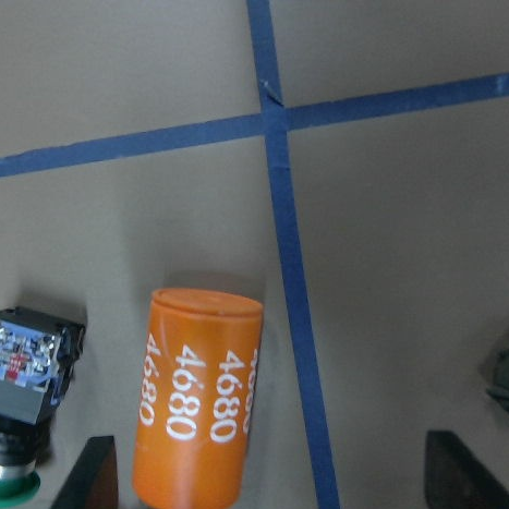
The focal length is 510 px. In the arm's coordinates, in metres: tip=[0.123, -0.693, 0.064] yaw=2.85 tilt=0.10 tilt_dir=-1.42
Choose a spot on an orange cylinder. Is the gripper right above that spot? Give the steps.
Orange cylinder: at (204, 335)
Where the gripper would land: (263, 386)
Gap right in the image ≈ -0.022 m
Gap up in the image ≈ 0.031 m
Image right, in the arm's axes = (cos(yaw), sin(yaw)) = (cos(2.85), sin(2.85)) = (-0.958, 0.287)
Image up, in the arm's axes = (-sin(yaw), cos(yaw)) = (-0.287, -0.958)
Move = gap right * image right + gap up * image up = -0.022 * (-0.958, 0.287) + 0.031 * (-0.287, -0.958) = (0.012, -0.036) m
Goal = tip + move = (0.123, -0.693) + (0.012, -0.036) = (0.135, -0.729) m
Distance to move = sqrt(0.012^2 + (-0.036)^2) = 0.038 m
Lined up (within 0.02 m)? 0.038 >= 0.02, so no
